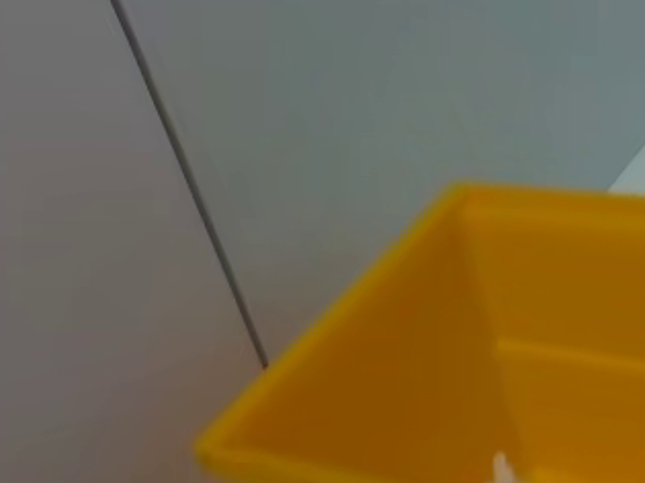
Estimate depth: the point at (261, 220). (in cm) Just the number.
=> 45
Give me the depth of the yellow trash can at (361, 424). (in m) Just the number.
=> 0.39
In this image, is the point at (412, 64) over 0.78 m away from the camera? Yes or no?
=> No.
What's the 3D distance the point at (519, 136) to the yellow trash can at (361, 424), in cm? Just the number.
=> 23
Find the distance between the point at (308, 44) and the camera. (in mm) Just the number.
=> 457
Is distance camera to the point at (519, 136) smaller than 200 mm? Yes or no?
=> No.
